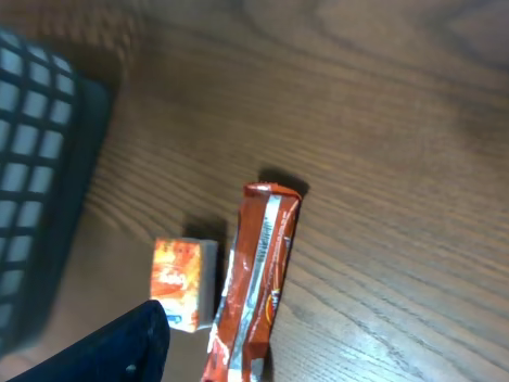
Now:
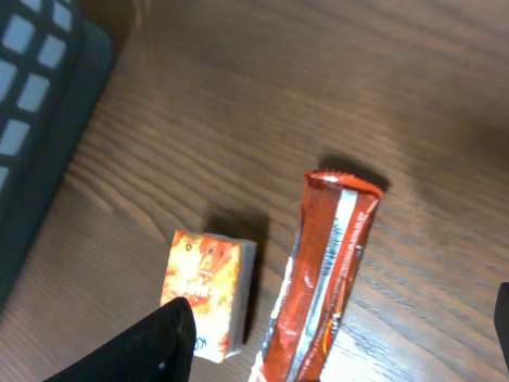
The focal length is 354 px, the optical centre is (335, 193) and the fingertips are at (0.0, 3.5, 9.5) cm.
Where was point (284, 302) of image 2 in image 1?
[231, 283]
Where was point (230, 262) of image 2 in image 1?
[194, 257]
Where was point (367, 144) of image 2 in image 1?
[291, 157]
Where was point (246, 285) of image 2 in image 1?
[212, 274]
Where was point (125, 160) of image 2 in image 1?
[124, 186]
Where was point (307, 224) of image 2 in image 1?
[243, 224]
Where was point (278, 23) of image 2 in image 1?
[225, 65]
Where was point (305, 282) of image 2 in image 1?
[244, 268]
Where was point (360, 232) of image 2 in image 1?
[286, 227]
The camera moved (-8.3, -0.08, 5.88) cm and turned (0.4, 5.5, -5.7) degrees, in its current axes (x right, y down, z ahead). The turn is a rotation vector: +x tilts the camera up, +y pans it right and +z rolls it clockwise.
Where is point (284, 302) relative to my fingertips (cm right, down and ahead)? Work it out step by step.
Match in image 1: (231, 283)
Lens distortion: small
Corrected for the turn = (231, 283) rotated by (-0.4, -5.5, 5.7) degrees = (184, 276)
Parallax in x = 184 - 284 = -100 px
Pixels from centre = 184 - 335 = -151 px
Depth = (focal length × move right - pixels from centre × move ahead) / parallax = (354 × (-8.3) - (-151) × 5.88) / (-100) = (-2938.2 - (-887.88)) / (-100) = -2050.32 / (-100) = 20.5 cm
Right of the camera = (x - centre x) × depth / focal length = (284 - 335) × 20.5 / 354 = -3.0 cm
Down from the camera = (y - centre y) × depth / focal length = (302 - 193) × 20.5 / 354 = 6.3 cm
Offset = (right, down, depth) - fingertips = (-3.0, 6.3, 20.5) - (0.0, 3.5, 9.5) = (-3.0, 2.8, 11.0) cm
Between the fingers? no
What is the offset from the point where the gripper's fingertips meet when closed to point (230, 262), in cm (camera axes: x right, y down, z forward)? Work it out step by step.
Match in image 1: (194, 257)
Lens distortion: small
Corrected for the turn = (194, 257) rotated by (-0.4, -5.5, 5.7) degrees = (147, 246)
Parallax in x = 147 - 230 = -83 px
Pixels from centre = 147 - 335 = -188 px
Depth = (focal length × move right - pixels from centre × move ahead) / parallax = (354 × (-8.3) - (-188) × 5.88) / (-83) = (-2938.2 - (-1105.44)) / (-83) = -1832.76 / (-83) = 22.1 cm
Right of the camera = (x - centre x) × depth / focal length = (230 - 335) × 22.1 / 354 = -6.6 cm
Down from the camera = (y - centre y) × depth / focal length = (262 - 193) × 22.1 / 354 = 4.3 cm
Offset = (right, down, depth) - fingertips = (-6.6, 4.3, 22.1) - (0.0, 3.5, 9.5) = (-6.6, 0.8, 12.6) cm
Between the fingers? no
